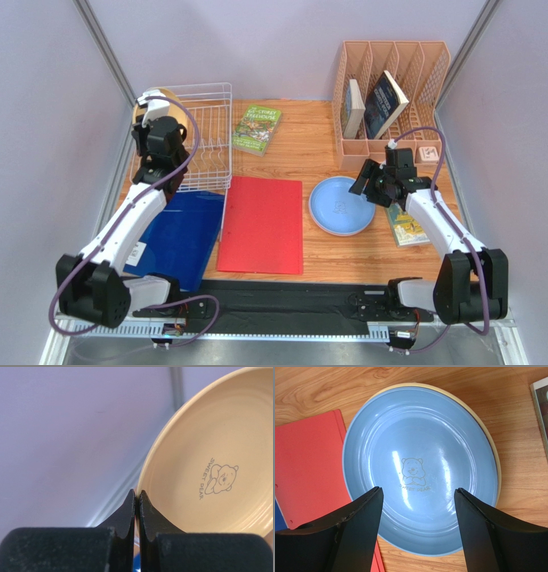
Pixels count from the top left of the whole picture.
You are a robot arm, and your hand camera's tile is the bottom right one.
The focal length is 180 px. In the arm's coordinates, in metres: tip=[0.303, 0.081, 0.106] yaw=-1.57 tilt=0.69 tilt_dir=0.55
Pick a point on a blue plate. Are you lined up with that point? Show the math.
Blue plate: pixel (418, 452)
Where the gripper would land if lowered straight down: (443, 466)
Offset right in the image ≈ -0.032 m
Offset up in the image ≈ 0.014 m
Image right, in the arm's axes = (cos(yaw), sin(yaw)) = (cos(-1.57), sin(-1.57)) = (0.001, -1.000)
Image up, in the arm's axes = (-sin(yaw), cos(yaw)) = (1.000, 0.001)
Move = offset right · image right + offset up · image up = -0.032 · (0.001, -1.000) + 0.014 · (1.000, 0.001) = (0.014, 0.032) m
Goal = tip + move = (0.303, 0.081) + (0.014, 0.032) = (0.317, 0.113) m
Distance to move = √(0.014² + 0.032²) = 0.035 m
Lined up (within 0.02 m)? 0.035 ≥ 0.02, so no
